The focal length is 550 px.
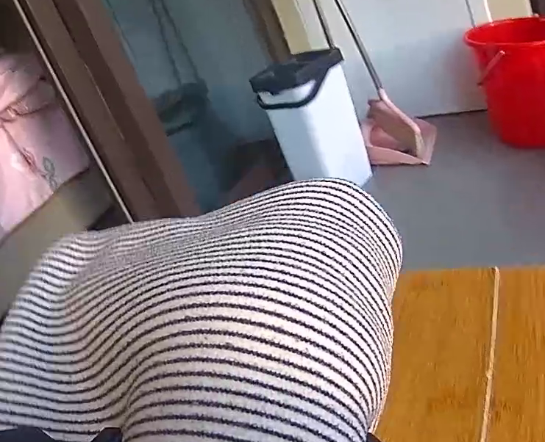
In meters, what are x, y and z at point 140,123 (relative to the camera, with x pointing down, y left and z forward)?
(-0.219, 0.283, 1.173)

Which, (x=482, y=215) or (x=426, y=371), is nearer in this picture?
(x=426, y=371)

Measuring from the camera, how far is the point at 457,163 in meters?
1.498

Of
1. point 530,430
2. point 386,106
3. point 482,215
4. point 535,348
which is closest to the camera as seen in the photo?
point 530,430

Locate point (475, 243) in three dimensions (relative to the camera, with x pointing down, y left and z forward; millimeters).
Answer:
(38, -449, 1162)

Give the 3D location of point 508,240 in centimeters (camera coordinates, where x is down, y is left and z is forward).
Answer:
(2.7, -52.0, 113.8)

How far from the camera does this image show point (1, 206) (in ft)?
4.825

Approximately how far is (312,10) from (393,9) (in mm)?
271

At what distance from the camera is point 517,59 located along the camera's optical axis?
130.8cm

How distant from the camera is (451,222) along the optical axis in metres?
1.257

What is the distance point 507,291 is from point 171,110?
1436 millimetres

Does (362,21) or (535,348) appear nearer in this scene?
(535,348)

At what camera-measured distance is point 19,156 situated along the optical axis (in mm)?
1530

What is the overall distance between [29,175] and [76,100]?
562mm

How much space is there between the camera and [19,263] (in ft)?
5.034

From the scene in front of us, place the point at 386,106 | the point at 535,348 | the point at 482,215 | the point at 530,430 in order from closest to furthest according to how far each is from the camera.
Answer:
1. the point at 530,430
2. the point at 535,348
3. the point at 482,215
4. the point at 386,106

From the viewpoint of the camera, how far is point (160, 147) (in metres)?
1.226

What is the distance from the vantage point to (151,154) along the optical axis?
1202 millimetres

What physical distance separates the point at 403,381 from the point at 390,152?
1.423 metres

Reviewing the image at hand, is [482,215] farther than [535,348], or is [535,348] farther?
[482,215]

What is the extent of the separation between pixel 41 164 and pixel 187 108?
0.485m

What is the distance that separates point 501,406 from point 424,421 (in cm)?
3.2

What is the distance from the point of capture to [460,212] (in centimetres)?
128.1
